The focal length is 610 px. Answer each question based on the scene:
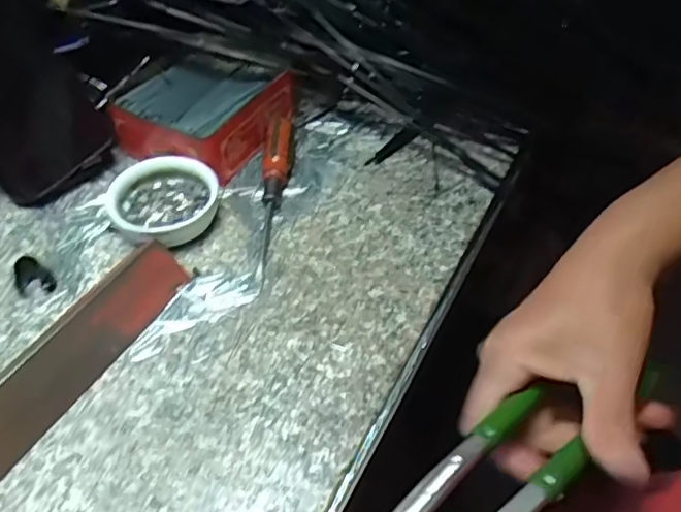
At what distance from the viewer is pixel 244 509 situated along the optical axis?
30.4cm

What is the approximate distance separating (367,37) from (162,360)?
295 mm

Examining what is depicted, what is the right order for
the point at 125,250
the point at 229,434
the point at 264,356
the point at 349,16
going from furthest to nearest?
1. the point at 349,16
2. the point at 125,250
3. the point at 264,356
4. the point at 229,434

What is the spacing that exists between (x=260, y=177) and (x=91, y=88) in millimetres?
174

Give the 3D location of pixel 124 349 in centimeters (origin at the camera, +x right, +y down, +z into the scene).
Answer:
(-13.0, 5.6, 36.7)

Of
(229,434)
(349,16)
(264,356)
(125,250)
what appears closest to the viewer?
(229,434)

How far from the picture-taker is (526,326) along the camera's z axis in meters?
0.286

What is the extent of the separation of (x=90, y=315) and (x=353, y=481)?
18.2cm

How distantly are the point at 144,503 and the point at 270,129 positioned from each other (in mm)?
285

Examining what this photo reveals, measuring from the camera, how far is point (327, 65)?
1.581 feet

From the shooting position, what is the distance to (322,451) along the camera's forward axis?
32.4 cm

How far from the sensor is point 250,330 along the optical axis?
0.376 metres

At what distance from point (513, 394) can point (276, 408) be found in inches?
5.16

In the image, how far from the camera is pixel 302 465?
31.9cm

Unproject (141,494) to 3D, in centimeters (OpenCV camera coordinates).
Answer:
(-10.0, 12.1, 30.9)

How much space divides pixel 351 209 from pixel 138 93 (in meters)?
0.191

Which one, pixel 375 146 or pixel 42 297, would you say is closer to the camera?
pixel 42 297

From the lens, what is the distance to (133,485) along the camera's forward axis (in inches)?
12.28

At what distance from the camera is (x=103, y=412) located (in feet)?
1.111

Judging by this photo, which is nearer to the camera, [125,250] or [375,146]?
[125,250]

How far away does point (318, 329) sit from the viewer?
0.378 meters

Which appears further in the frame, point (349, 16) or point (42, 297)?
point (349, 16)

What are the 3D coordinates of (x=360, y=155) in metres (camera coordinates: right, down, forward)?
(0.016, -0.082, 0.496)
